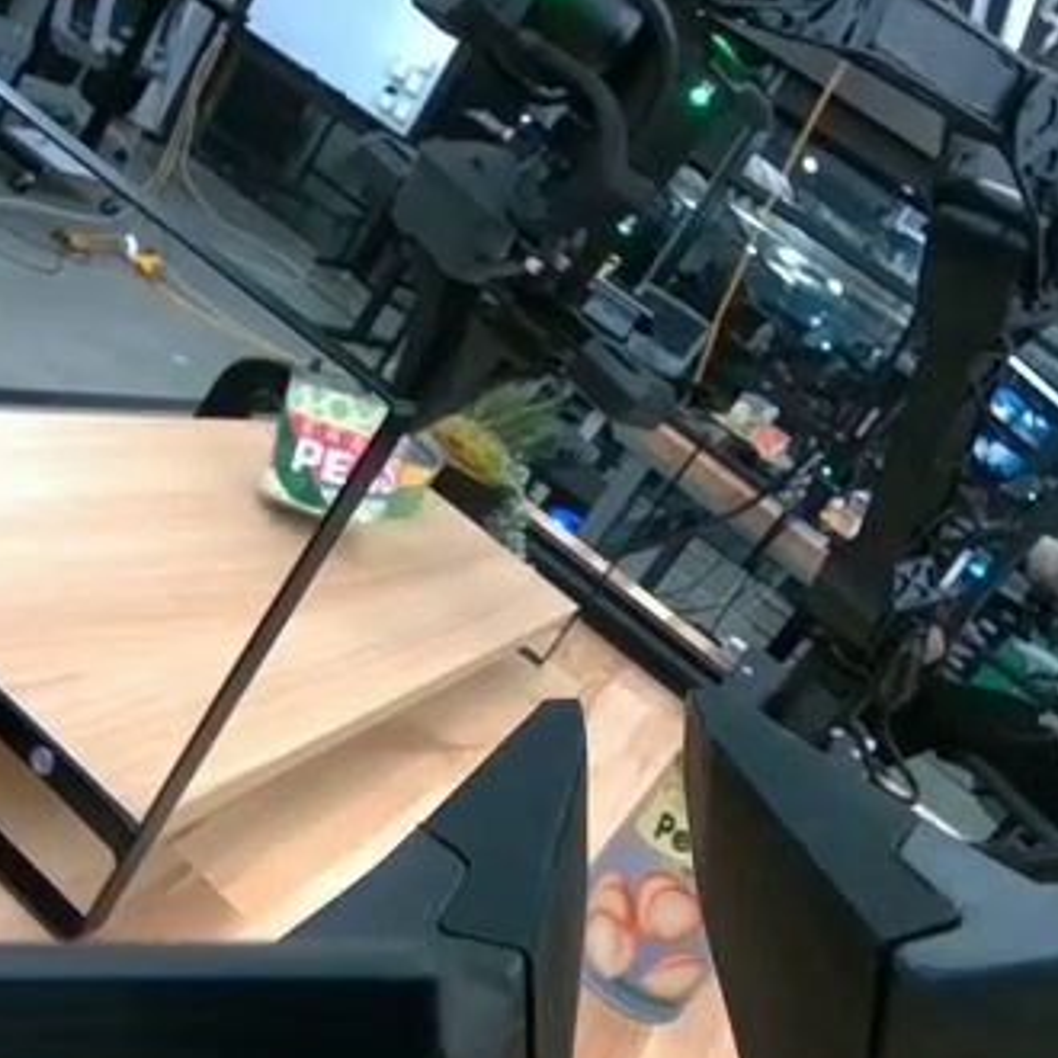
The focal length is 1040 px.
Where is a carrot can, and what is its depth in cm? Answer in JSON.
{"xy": [642, 918], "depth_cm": 40.5}
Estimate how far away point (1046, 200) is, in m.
0.533
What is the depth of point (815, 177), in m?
3.662
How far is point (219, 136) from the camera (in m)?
4.018
